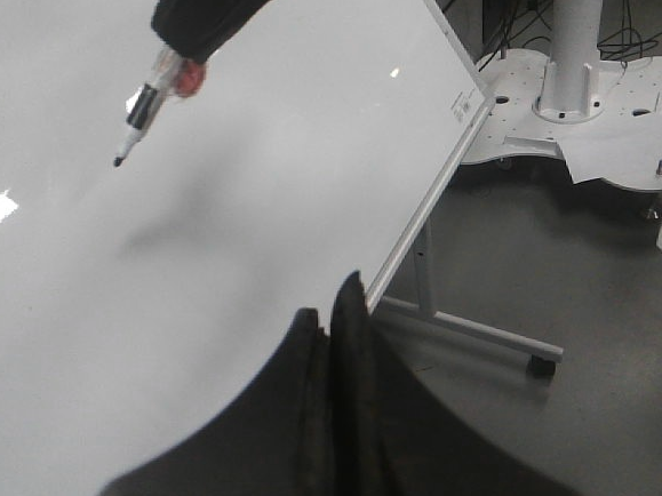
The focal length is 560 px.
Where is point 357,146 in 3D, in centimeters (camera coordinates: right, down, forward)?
(2.7, -10.4, 57.1)

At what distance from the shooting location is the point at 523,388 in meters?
1.309

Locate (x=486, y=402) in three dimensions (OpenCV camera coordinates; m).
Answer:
(0.353, 0.350, 1.296)

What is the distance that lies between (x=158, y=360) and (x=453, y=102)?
0.499 m

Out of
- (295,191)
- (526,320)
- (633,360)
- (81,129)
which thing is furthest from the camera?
(526,320)

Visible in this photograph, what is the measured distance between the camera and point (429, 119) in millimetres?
671

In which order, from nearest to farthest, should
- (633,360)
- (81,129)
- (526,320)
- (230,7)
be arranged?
(230,7) → (81,129) → (633,360) → (526,320)

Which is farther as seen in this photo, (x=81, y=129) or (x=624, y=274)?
(x=624, y=274)

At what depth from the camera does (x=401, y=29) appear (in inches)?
25.41

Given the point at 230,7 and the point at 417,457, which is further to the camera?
the point at 230,7

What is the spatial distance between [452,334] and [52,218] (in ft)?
3.914

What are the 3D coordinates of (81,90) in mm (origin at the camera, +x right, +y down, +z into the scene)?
(-184, -116, 413)

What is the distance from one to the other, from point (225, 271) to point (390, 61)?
32.0 centimetres

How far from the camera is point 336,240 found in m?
0.540

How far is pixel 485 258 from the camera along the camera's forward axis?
1.623 meters

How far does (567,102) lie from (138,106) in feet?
5.624

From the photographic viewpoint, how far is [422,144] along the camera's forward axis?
0.654 m

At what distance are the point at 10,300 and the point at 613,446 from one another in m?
1.201

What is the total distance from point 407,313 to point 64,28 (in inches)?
44.52

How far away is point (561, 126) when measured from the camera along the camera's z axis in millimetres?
1764

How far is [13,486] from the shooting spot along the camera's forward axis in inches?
13.83

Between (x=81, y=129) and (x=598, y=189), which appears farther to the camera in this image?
(x=598, y=189)

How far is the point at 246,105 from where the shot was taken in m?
0.495
